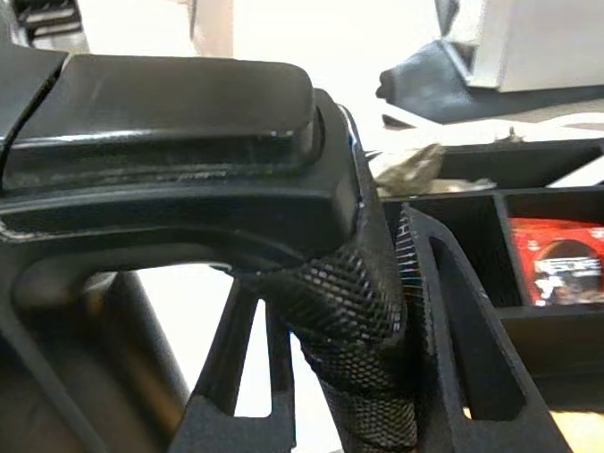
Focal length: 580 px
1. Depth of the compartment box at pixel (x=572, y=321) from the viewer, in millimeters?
312 mm
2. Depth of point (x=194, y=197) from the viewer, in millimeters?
78 mm
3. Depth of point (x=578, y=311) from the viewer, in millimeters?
309 mm
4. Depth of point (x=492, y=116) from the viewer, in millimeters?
566 mm
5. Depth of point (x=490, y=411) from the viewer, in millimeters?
85 mm
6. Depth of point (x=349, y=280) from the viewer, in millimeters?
87 mm
